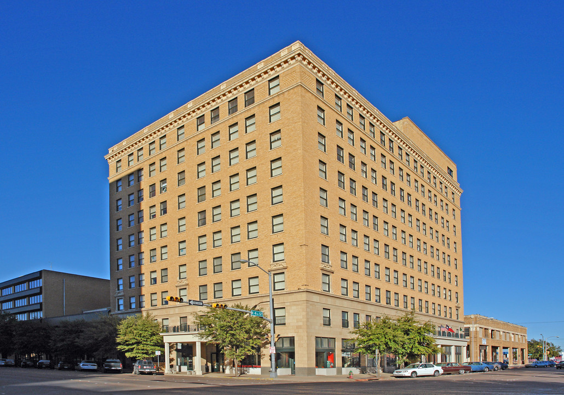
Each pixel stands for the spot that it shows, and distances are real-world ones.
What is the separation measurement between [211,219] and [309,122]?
1649cm

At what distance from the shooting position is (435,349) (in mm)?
55688

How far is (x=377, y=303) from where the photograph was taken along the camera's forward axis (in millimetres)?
62812

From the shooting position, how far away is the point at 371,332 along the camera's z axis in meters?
52.0

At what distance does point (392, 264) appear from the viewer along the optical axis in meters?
68.1

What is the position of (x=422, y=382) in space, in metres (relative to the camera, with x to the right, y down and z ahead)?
(10.33, 13.59, 38.88)

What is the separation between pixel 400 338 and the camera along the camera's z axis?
51.7 metres

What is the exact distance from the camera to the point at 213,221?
6091 cm

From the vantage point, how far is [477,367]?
69250 millimetres

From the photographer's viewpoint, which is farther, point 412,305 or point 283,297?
point 412,305

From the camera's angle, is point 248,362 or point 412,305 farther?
point 412,305

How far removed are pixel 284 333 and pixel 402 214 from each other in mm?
29626

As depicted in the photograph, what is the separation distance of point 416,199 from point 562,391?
50.8 metres

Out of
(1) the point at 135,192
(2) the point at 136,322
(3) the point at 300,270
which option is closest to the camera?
(3) the point at 300,270

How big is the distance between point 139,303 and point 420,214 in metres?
42.2

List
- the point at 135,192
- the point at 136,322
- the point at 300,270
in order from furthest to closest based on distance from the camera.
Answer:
1. the point at 135,192
2. the point at 136,322
3. the point at 300,270

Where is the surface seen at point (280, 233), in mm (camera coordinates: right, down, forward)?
(-137, 3592, 52938)

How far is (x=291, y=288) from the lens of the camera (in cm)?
5091

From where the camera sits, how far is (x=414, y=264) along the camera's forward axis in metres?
75.0

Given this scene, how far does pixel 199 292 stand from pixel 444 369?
28915mm

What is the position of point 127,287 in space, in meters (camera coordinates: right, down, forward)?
(-21.55, 12.55, 73.62)

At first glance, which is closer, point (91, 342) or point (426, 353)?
point (426, 353)

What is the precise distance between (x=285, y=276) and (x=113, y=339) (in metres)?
27.8
